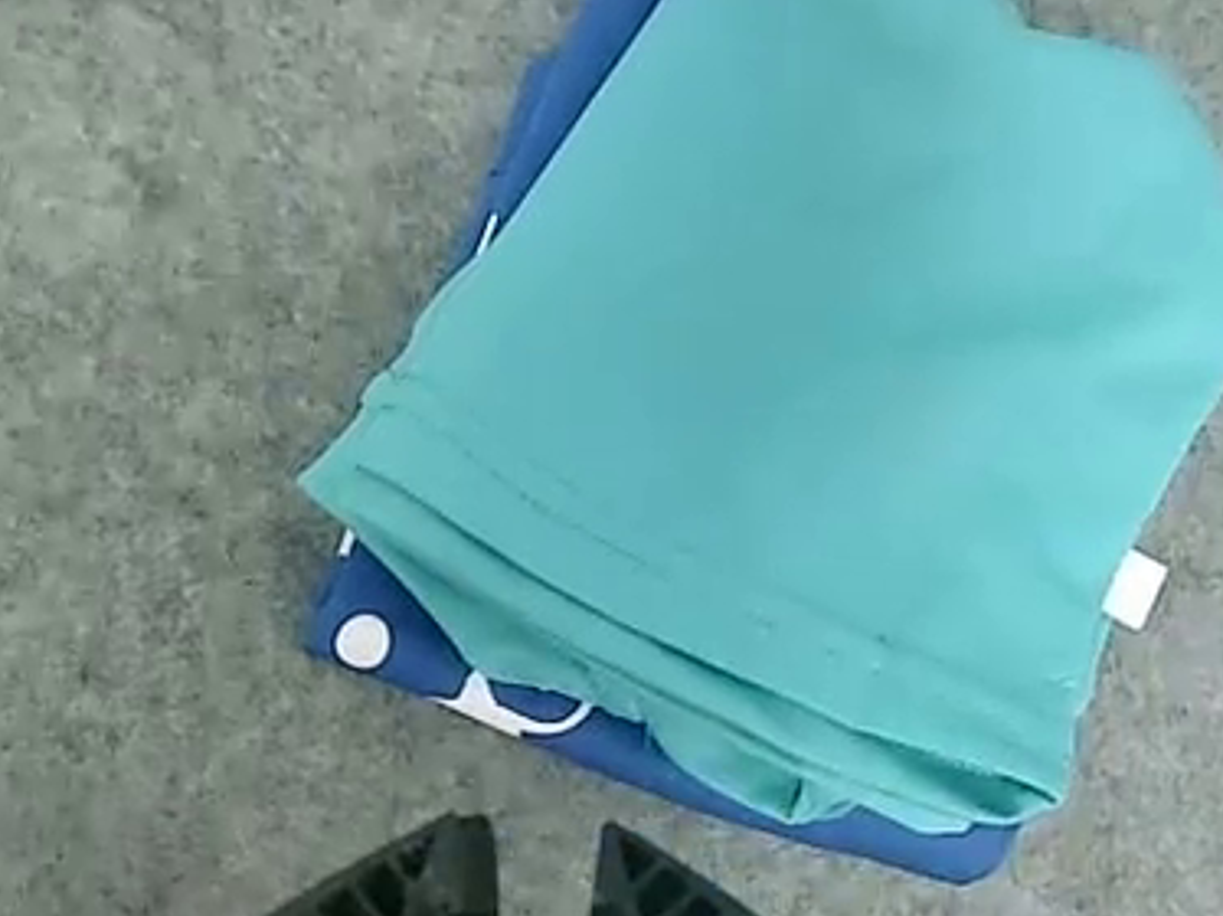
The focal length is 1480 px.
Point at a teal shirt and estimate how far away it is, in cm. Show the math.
Pixel: (828, 394)
Edge pixels: (476, 220), (1142, 524)
Size in the image = sqrt((1142 - 476)^2 + (524 - 220)^2) = 732 px
True size: about 14.0 cm
Distance = focal length * true size / size in the image = 1480 * 14.0 / 732 = 28.3 cm
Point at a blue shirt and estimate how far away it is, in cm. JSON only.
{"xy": [600, 737], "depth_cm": 28.7}
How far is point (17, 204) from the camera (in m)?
0.272
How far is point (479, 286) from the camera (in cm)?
26.2
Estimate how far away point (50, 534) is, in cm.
27.4
